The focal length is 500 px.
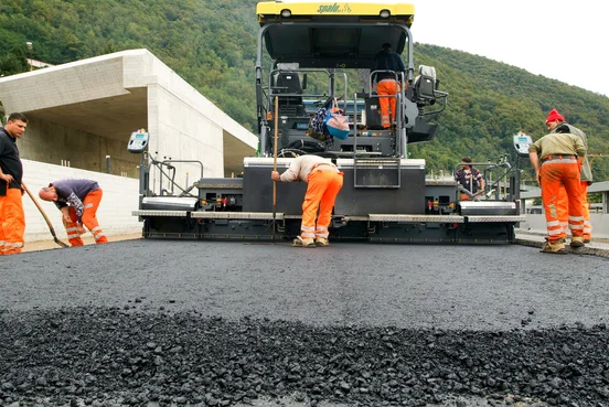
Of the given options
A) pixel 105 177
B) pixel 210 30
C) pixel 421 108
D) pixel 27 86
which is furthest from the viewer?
pixel 210 30

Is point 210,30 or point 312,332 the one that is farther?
point 210,30

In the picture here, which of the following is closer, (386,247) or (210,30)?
(386,247)

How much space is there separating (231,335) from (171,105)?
14450 millimetres

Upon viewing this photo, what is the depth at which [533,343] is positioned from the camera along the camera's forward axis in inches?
80.2

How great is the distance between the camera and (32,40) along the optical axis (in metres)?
45.0

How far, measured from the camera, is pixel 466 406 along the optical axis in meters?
1.59

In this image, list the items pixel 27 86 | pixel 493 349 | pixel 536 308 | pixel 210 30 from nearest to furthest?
pixel 493 349, pixel 536 308, pixel 27 86, pixel 210 30

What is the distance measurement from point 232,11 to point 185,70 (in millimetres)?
23912

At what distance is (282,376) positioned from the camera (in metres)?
1.76

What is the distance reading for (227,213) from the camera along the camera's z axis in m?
6.09

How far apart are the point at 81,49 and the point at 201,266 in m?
50.6

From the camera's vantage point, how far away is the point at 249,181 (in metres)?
6.22

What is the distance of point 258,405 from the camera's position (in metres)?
1.59

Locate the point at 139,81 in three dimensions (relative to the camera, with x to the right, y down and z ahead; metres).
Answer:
(-4.78, -3.55, 14.66)

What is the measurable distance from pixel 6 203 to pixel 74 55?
4837 centimetres

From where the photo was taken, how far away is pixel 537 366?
5.98 feet

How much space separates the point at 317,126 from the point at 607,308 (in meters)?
4.30

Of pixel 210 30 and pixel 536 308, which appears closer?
pixel 536 308

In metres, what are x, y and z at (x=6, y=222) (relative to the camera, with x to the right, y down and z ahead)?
(-3.24, 0.20, 5.48)

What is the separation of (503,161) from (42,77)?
14247 millimetres

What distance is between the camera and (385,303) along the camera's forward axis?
8.87 ft

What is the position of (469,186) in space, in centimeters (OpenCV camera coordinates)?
(283, -28, 865)
